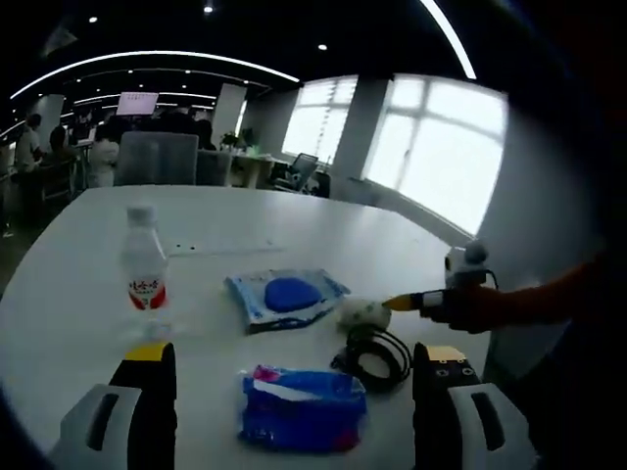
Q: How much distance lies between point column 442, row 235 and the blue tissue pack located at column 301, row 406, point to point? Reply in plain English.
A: Close to 2.43 m.
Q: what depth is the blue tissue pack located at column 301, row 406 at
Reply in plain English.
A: It's roughly 0.17 m from the lens.
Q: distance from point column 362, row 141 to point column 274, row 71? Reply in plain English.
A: ~3.12 m
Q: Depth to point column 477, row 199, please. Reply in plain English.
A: 1.60 m, roughly.
